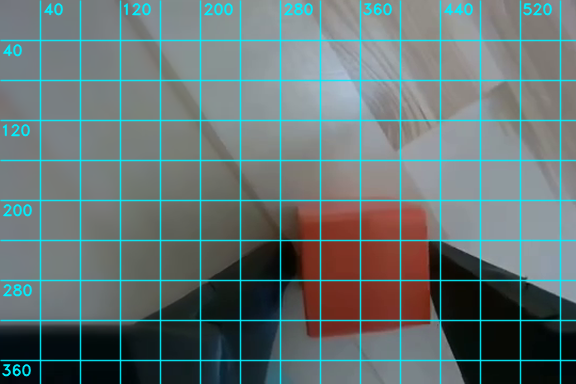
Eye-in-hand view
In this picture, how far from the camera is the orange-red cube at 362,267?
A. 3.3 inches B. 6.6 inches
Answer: A.
